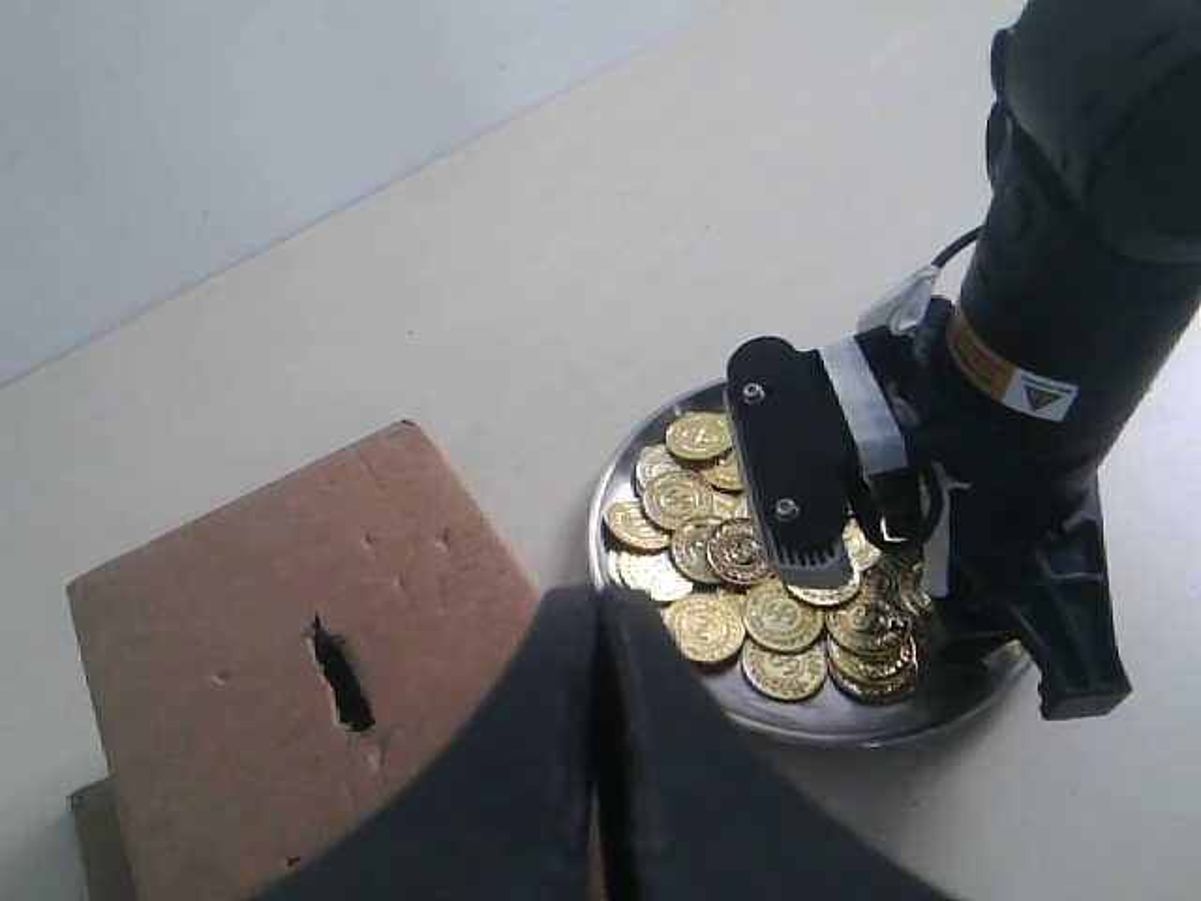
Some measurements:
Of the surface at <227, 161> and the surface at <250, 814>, the surface at <250, 814> is higher.
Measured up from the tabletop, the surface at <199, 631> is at 10.8 cm.
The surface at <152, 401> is 0.0 cm above the tabletop.
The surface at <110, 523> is 0.0 cm above the tabletop.
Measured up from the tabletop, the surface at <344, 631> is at 10.8 cm.
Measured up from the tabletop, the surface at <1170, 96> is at 24.9 cm.
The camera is 35.5 cm above the tabletop.
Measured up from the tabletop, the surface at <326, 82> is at 8.8 cm.
